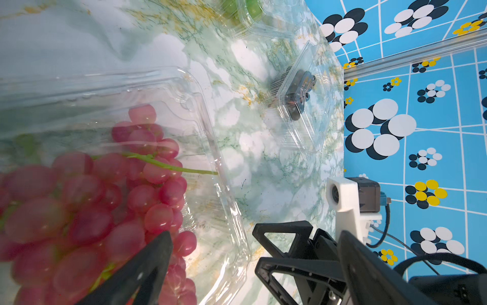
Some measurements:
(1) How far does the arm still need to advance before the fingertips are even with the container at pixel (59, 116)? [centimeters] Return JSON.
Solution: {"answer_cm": 5.2}
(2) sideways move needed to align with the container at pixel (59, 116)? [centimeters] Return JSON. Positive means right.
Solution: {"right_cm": -13.5}
